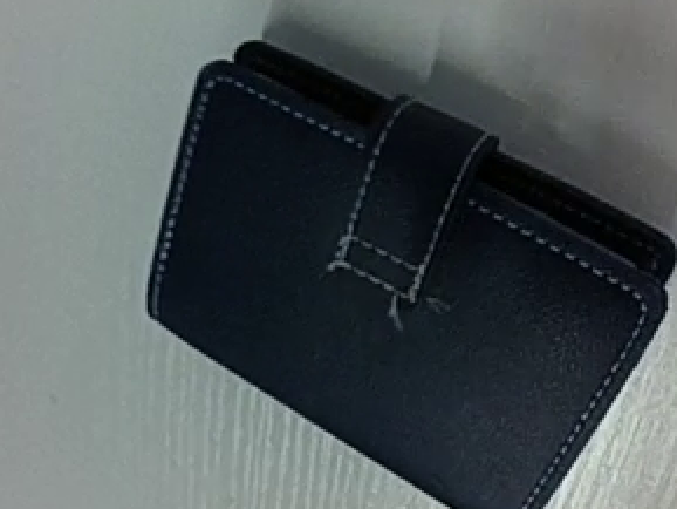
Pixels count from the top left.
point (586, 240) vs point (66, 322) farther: point (66, 322)
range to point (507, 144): 16.5 centimetres
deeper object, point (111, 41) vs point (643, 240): point (111, 41)
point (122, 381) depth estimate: 23.3 centimetres
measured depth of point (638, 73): 15.0 centimetres
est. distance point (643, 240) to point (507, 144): 3.6 centimetres
